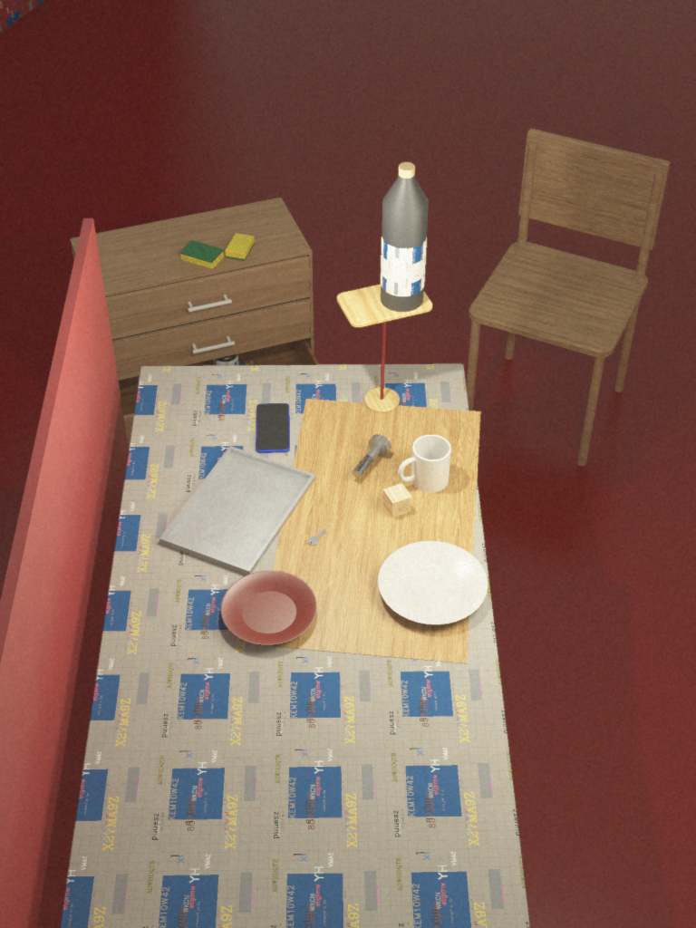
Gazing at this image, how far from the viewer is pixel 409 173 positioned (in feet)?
8.295

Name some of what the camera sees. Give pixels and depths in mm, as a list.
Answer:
- phone (273, 428): 2867 mm
- bottle (403, 243): 2603 mm

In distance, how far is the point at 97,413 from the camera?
9.147ft

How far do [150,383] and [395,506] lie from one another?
666mm

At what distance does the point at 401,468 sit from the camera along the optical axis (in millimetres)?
2700

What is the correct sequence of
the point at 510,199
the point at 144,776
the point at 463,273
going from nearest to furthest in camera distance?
the point at 144,776
the point at 463,273
the point at 510,199

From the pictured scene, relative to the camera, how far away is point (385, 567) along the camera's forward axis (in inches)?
101.27

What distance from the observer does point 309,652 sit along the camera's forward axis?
2.454m

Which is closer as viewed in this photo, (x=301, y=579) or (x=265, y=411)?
(x=301, y=579)

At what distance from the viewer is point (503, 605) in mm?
3752

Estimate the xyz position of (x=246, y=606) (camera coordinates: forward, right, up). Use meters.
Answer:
(2.522, -0.189, -0.267)

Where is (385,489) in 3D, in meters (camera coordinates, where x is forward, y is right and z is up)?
(2.688, 0.075, -0.051)

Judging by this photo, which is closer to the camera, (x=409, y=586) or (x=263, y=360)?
(x=409, y=586)

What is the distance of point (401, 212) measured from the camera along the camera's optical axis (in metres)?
2.558

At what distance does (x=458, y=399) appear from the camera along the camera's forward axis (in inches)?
116.02

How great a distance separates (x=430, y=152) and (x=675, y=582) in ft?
7.675

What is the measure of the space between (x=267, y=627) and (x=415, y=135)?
3478mm

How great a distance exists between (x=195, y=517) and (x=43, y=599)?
1.641 ft
